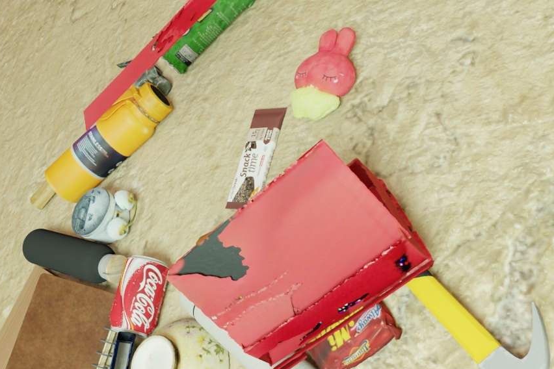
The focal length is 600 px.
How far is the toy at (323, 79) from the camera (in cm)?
80.0
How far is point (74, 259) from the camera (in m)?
0.897
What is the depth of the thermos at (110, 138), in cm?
97.3
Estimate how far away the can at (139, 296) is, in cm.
82.5
